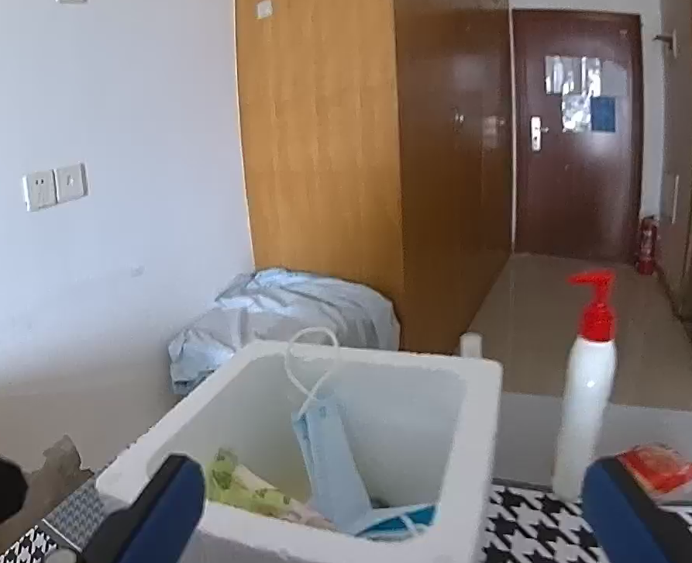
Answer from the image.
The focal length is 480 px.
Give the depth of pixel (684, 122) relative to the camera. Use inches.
Roughly 89.6 inches.

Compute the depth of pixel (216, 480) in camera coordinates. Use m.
It's about 0.260 meters away.

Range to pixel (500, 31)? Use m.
It's roughly 2.844 meters from the lens.

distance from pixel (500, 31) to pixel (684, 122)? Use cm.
Straight line: 137.2 centimeters.

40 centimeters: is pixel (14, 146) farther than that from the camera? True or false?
true

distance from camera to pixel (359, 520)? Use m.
Roughly 0.282 meters.

